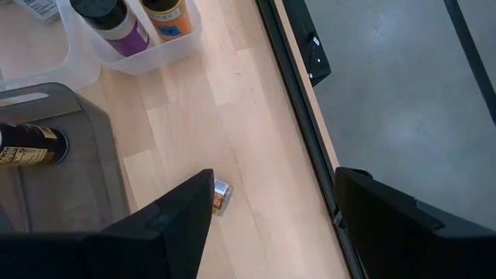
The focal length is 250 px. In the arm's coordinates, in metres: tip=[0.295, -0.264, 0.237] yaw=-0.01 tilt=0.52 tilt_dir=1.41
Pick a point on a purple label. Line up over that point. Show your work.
Purple label: pixel (129, 45)
Spot straight below the gripper: (239, 179)
Error right in the picture ≈ -0.134 m
Error up in the picture ≈ 0.155 m
Picture right, in the arm's axes = (cos(yaw), sin(yaw)) = (cos(-0.01), sin(-0.01)) = (1.000, -0.010)
Picture up, in the arm's axes = (-sin(yaw), cos(yaw)) = (0.010, 1.000)
Move = error right * picture right + error up * picture up = -0.134 * (1.000, -0.010) + 0.155 * (0.010, 1.000) = (-0.132, 0.156) m
Goal = tip + move = (0.295, -0.264) + (-0.132, 0.156) = (0.163, -0.108) m
Length of the move = sqrt((-0.132)^2 + 0.156^2) = 0.204 m
Already lined up (within 0.02 m)? 0.204 >= 0.02, so no
